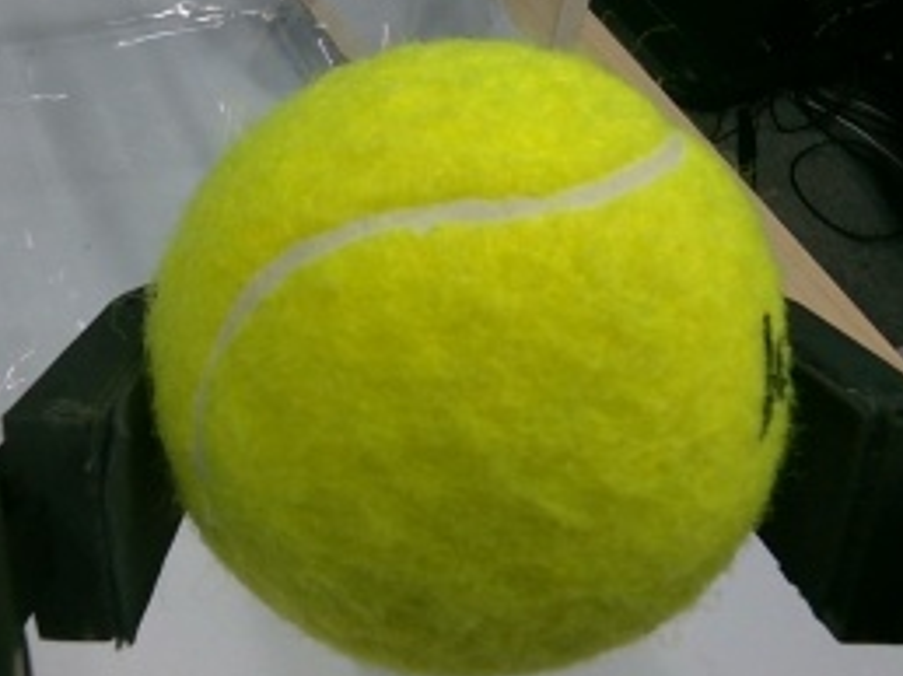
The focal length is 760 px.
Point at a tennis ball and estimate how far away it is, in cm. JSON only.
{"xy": [470, 320], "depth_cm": 5.8}
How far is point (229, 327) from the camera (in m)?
0.064
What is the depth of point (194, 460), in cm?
6.9
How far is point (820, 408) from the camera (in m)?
0.076
